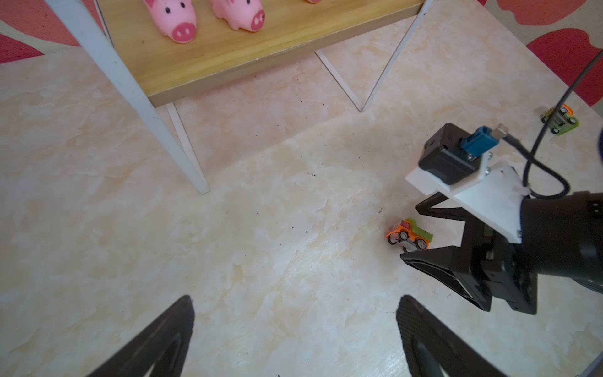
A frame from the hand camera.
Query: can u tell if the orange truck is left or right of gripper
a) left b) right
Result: b
